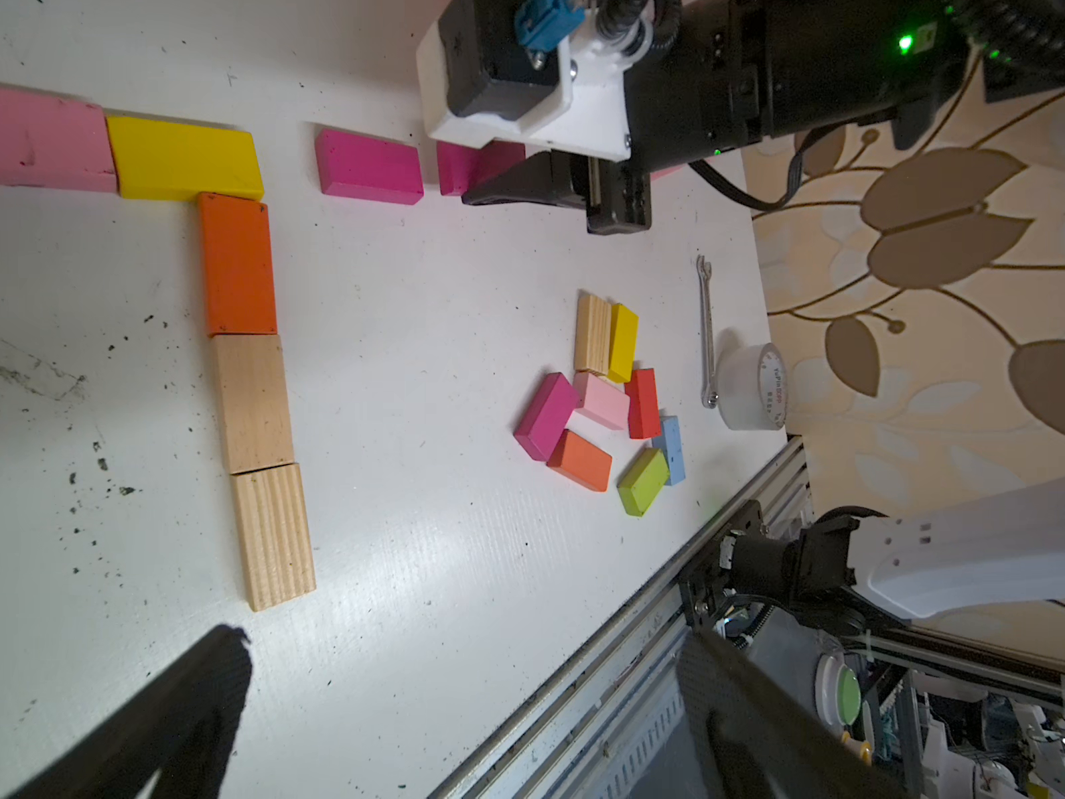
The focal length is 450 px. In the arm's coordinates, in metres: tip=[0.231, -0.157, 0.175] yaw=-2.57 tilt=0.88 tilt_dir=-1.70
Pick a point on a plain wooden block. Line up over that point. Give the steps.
Plain wooden block: pixel (278, 574)
Going straight down, the gripper lands at: (273, 552)
Gap right in the picture ≈ 0.003 m
Gap up in the picture ≈ -0.009 m
Picture right, in the arm's axes = (cos(yaw), sin(yaw)) = (cos(-2.57), sin(-2.57)) = (-0.841, -0.541)
Picture up, in the arm's axes = (-sin(yaw), cos(yaw)) = (0.541, -0.841)
Move = gap right * picture right + gap up * picture up = 0.003 * (-0.841, -0.541) + (-0.009) * (0.541, -0.841) = (-0.007, 0.006) m
Target = tip + move = (0.231, -0.157) + (-0.007, 0.006) = (0.224, -0.151) m
Length of the move = sqrt((-0.007)^2 + 0.006^2) = 0.009 m
Lined up to begin with (within 0.02 m)? 0.009 < 0.02, so yes
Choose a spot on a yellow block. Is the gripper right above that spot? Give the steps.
Yellow block: pixel (176, 161)
Going straight down, the gripper lands at: (273, 552)
Gap right in the picture ≈ -0.053 m
Gap up in the picture ≈ 0.161 m
Picture right, in the arm's axes = (cos(yaw), sin(yaw)) = (cos(-2.57), sin(-2.57)) = (-0.841, -0.541)
Picture up, in the arm's axes = (-sin(yaw), cos(yaw)) = (0.541, -0.841)
Move = gap right * picture right + gap up * picture up = -0.053 * (-0.841, -0.541) + 0.161 * (0.541, -0.841) = (0.132, -0.107) m
Target = tip + move = (0.231, -0.157) + (0.132, -0.107) = (0.363, -0.264) m
Length of the move = sqrt(0.132^2 + (-0.107)^2) = 0.170 m
Lined up (within 0.02 m)? 0.170 >= 0.02, so no
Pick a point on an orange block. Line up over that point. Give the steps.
Orange block: pixel (234, 220)
Going straight down, the gripper lands at: (273, 552)
Gap right in the picture ≈ -0.028 m
Gap up in the picture ≈ 0.143 m
Picture right, in the arm's axes = (cos(yaw), sin(yaw)) = (cos(-2.57), sin(-2.57)) = (-0.841, -0.541)
Picture up, in the arm's axes = (-sin(yaw), cos(yaw)) = (0.541, -0.841)
Move = gap right * picture right + gap up * picture up = -0.028 * (-0.841, -0.541) + 0.143 * (0.541, -0.841) = (0.101, -0.105) m
Target = tip + move = (0.231, -0.157) + (0.101, -0.105) = (0.332, -0.262) m
Length of the move = sqrt(0.101^2 + (-0.105)^2) = 0.146 m
Lined up to begin with (within 0.02 m)? 0.146 >= 0.02, so no
